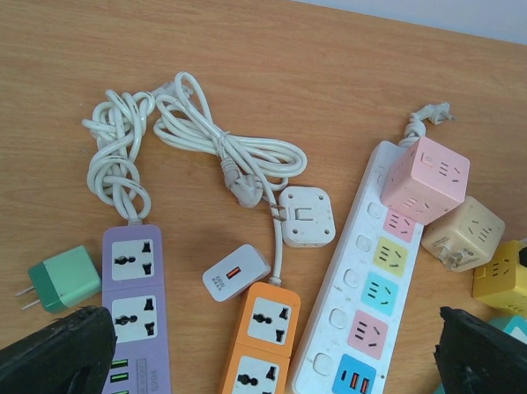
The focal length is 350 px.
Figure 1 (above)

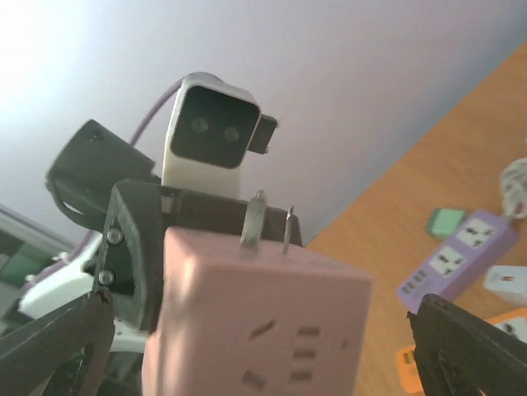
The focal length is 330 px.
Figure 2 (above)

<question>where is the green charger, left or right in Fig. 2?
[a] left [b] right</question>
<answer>[b] right</answer>
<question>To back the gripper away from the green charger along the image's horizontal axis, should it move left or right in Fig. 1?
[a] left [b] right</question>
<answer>[b] right</answer>
